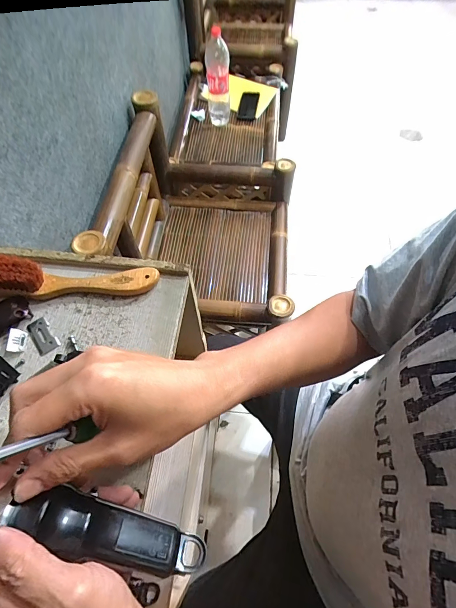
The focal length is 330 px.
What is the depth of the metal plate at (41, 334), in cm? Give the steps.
Edges: (33, 320), (50, 352)
Real size ≈ 3.7 cm
Size in pixels = sqrt((50 - 33)^2 + (352 - 320)^2) = 36 px
Distance from the camera = focal length * real size / size in pixels = 330 * 3.7 / 36 = 33.9 cm
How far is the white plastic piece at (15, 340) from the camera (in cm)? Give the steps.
Edges: (18, 329), (14, 353)
Real size ≈ 2.5 cm
Size in pixels = sqrt((18 - 14)^2 + (353 - 329)^2) = 24 px
Distance from the camera = focal length * real size / size in pixels = 330 * 2.5 / 24 = 34.4 cm
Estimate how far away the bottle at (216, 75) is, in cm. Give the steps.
Edges: (216, 24), (217, 126)
Real size ≈ 35.4 cm
Size in pixels = sqrt((217 - 216)^2 + (126 - 24)^2) = 102 px
Distance from the camera = focal length * real size / size in pixels = 330 * 35.4 / 102 = 114.5 cm
